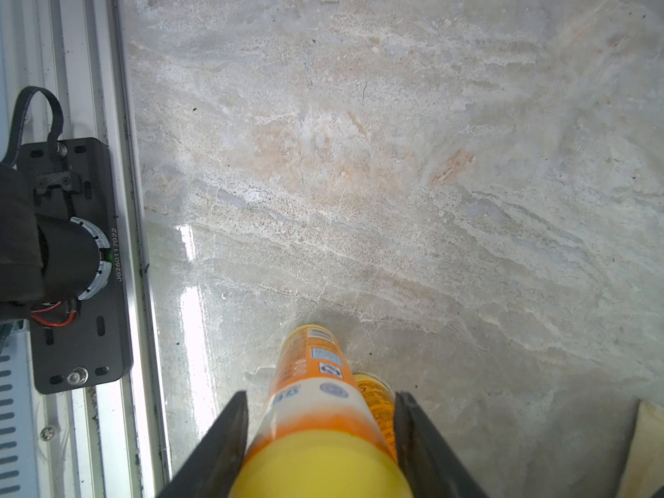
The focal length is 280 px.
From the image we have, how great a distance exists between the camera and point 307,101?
0.918 feet

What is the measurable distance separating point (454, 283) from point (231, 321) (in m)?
0.22

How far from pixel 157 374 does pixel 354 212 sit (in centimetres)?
22.6

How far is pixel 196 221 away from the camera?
0.26m

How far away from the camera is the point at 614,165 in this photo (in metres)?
0.32

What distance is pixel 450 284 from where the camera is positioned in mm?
284

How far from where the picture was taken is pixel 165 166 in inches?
10.19

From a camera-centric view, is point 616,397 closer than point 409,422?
No

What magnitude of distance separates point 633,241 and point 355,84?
1.132 ft

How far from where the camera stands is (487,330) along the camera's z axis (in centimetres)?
28.5

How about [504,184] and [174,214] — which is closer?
[174,214]

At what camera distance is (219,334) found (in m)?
0.25

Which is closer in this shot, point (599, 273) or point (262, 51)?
point (262, 51)

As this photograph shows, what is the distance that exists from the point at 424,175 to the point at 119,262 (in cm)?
29.9

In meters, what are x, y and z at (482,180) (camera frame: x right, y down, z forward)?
(0.159, -0.067, 0.296)

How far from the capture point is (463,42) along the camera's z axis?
0.31 m

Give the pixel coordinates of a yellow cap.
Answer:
[321,468]

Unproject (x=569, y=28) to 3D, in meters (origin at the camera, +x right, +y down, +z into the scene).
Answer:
(0.273, -0.235, 0.323)
